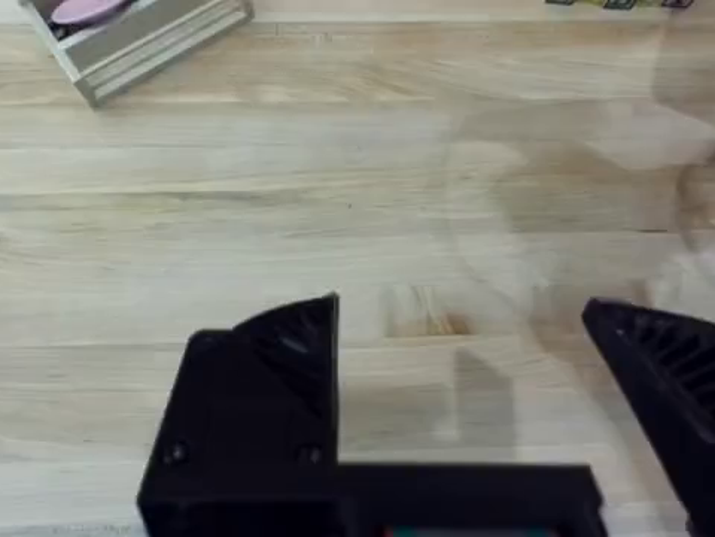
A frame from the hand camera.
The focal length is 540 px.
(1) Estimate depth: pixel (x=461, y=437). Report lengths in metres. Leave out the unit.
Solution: 0.444
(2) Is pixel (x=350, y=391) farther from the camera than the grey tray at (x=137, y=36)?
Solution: No.
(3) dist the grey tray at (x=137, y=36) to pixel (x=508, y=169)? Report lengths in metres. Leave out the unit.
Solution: 0.377
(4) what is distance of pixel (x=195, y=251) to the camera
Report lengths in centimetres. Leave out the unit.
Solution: 47.9
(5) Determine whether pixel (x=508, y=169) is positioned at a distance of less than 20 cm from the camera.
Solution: No.
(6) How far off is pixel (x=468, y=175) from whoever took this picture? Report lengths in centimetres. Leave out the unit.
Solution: 51.3
